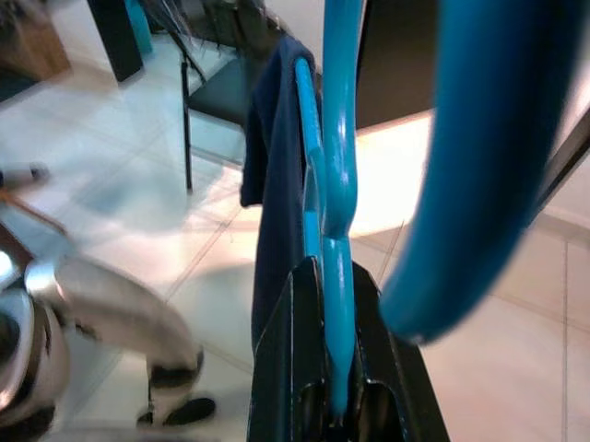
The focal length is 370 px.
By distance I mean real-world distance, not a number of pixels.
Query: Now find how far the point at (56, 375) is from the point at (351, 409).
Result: about 42.3 cm
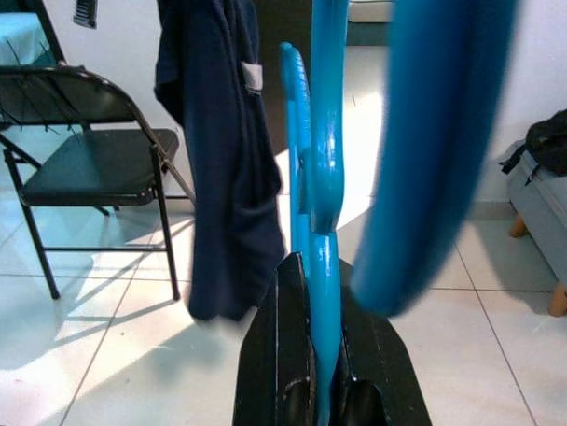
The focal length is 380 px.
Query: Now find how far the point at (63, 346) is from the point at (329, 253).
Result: about 122.6 cm
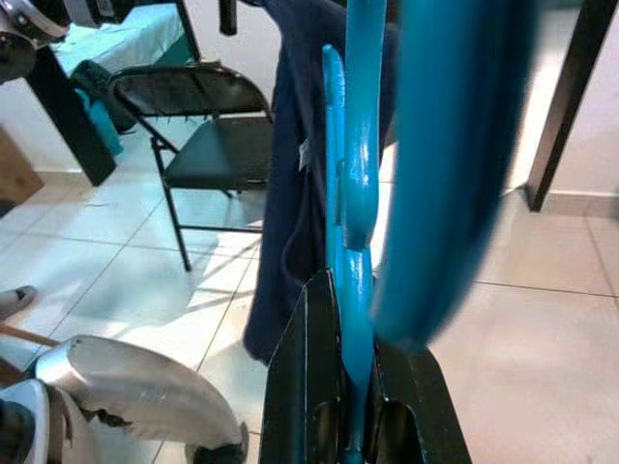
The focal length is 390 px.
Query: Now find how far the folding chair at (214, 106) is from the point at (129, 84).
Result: about 21.6 cm
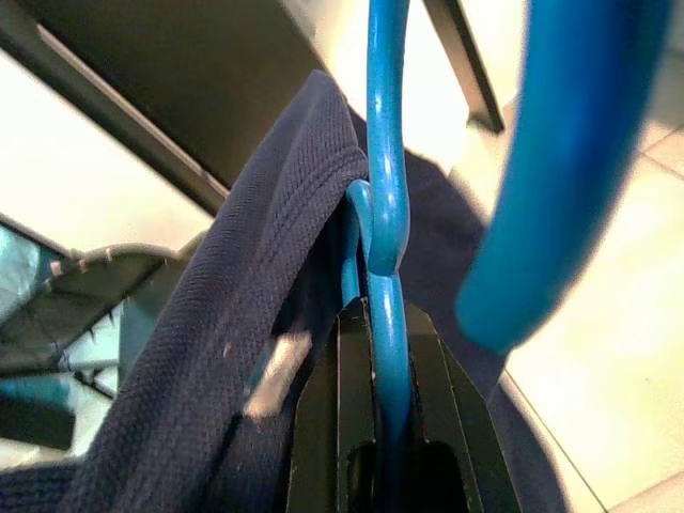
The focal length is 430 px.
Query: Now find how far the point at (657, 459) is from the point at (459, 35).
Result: about 79.9 cm
